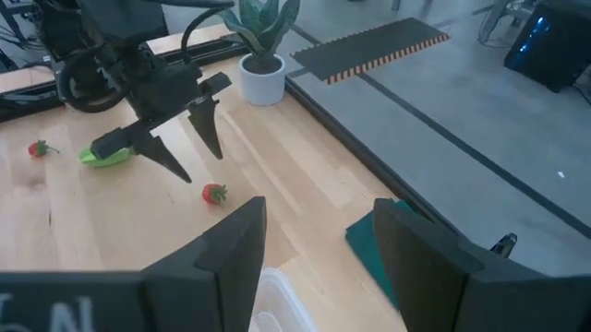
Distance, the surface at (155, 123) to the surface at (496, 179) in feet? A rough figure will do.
6 feet.
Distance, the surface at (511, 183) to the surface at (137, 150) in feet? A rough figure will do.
6 feet.
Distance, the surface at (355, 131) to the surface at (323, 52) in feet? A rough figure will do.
3 feet.
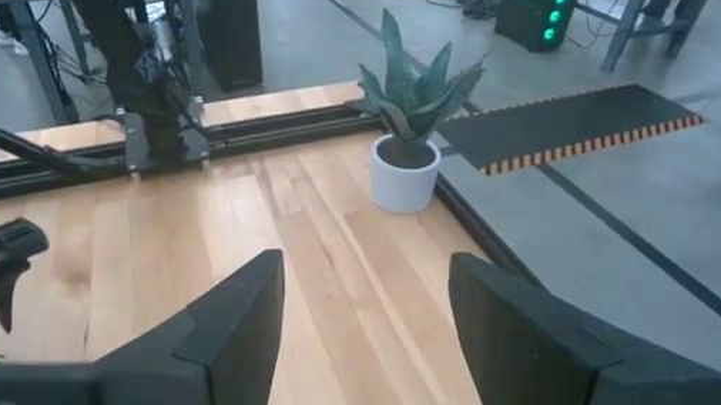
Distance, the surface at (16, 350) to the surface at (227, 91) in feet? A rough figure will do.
8 feet.
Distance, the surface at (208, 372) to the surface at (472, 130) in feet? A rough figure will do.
9 feet.
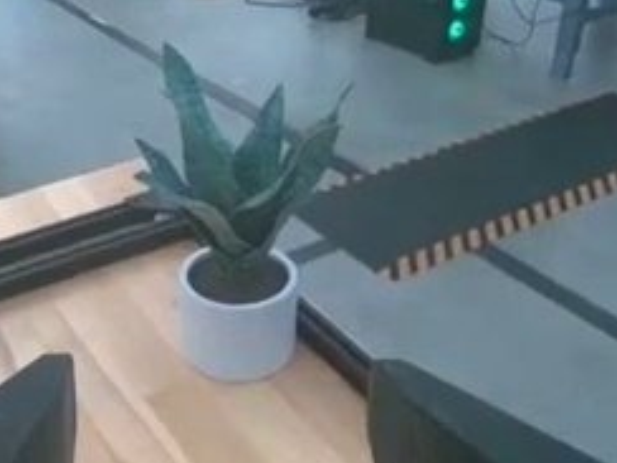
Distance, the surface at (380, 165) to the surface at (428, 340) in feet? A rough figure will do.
3 feet.
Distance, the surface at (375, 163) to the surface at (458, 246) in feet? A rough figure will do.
2 feet.
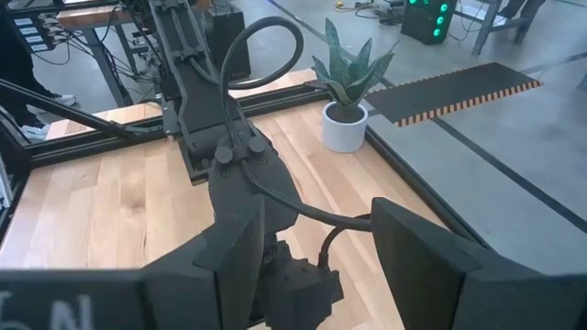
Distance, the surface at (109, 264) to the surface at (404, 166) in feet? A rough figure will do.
2 feet.
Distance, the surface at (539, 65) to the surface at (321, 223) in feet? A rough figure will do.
11 feet.
